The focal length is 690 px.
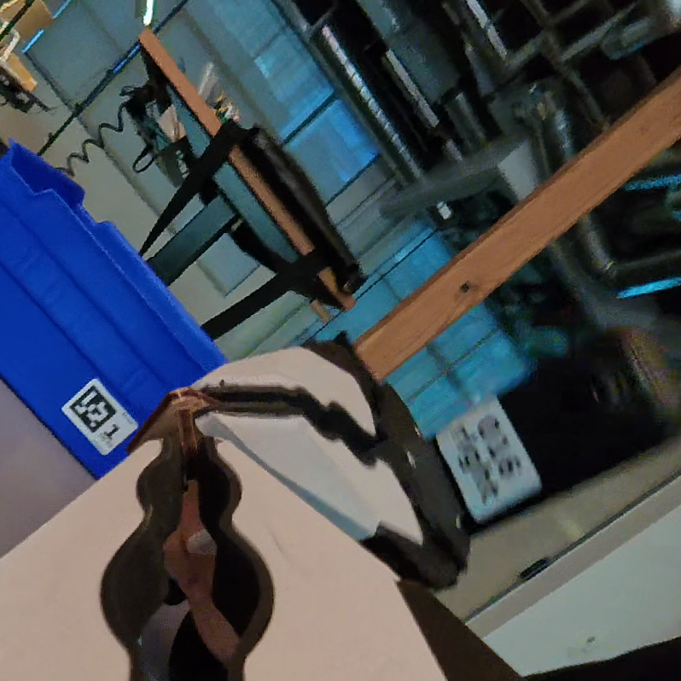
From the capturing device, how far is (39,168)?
454 millimetres

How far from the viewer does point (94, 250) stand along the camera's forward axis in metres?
0.395

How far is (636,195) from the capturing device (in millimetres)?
4155

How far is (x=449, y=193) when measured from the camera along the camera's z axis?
5371 millimetres

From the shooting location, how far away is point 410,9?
539.1 centimetres

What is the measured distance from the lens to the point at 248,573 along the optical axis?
3.73 inches

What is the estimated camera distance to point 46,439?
1.306ft

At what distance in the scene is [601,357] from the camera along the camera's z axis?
261 millimetres
